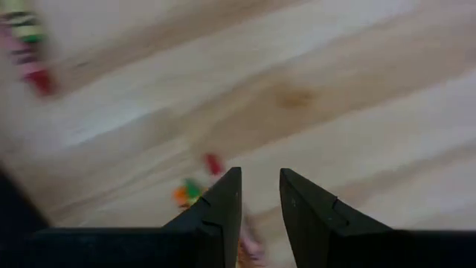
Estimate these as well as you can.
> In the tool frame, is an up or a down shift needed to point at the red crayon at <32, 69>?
Up.
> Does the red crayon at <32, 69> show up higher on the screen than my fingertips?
Yes.
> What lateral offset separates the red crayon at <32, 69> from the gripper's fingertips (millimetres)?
121 millimetres to the left.
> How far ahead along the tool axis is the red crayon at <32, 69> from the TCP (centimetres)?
3 centimetres.
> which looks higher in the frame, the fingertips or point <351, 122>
Point <351, 122>.
